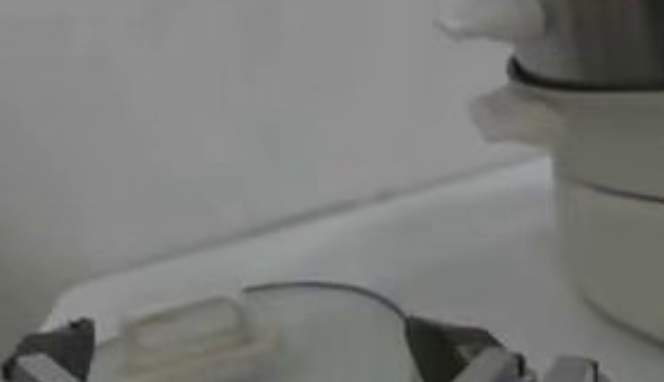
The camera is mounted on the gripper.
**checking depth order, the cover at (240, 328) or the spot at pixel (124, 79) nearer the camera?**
cover at (240, 328)

